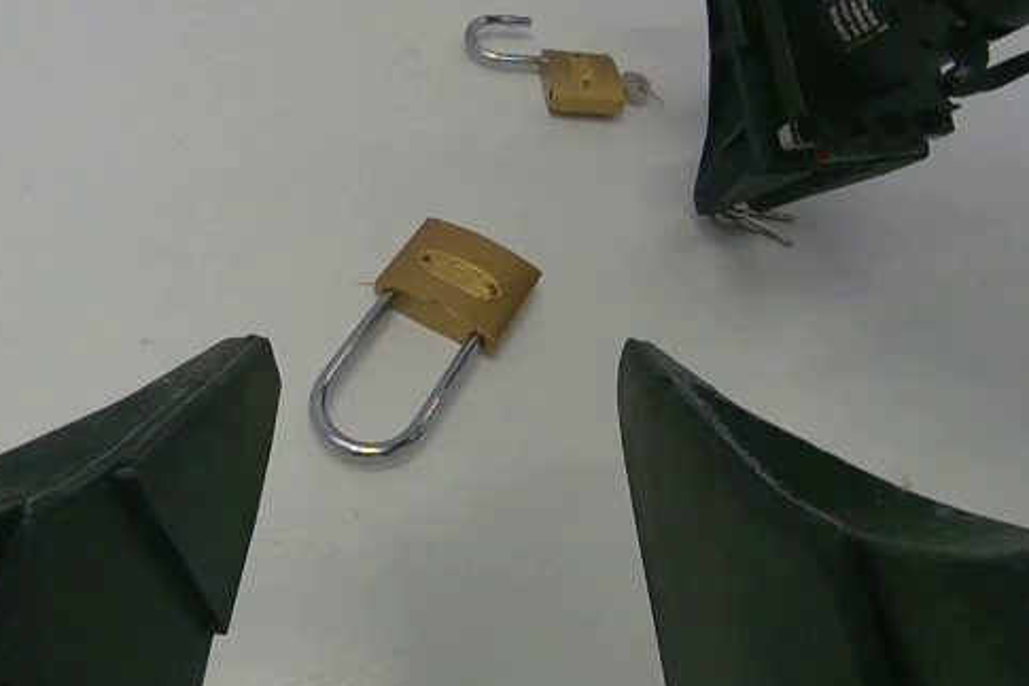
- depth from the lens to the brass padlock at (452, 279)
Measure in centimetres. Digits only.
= 34.2
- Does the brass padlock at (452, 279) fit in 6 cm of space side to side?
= yes
